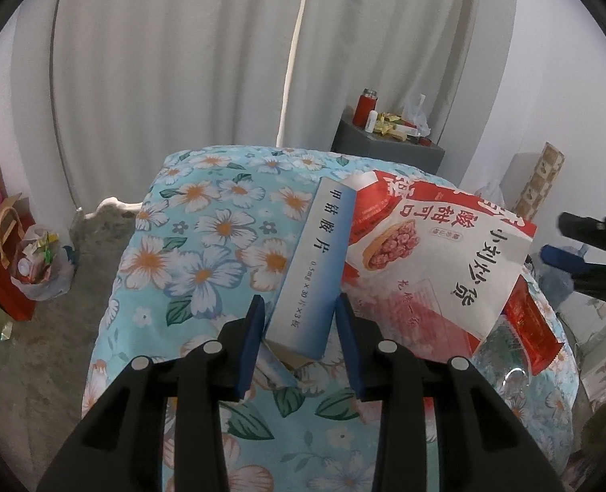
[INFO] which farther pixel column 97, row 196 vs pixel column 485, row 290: Pixel column 97, row 196
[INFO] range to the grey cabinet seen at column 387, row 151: 97 cm
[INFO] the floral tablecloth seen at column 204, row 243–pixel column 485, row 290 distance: 24 cm
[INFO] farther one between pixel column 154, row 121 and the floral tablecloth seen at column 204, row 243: Pixel column 154, row 121
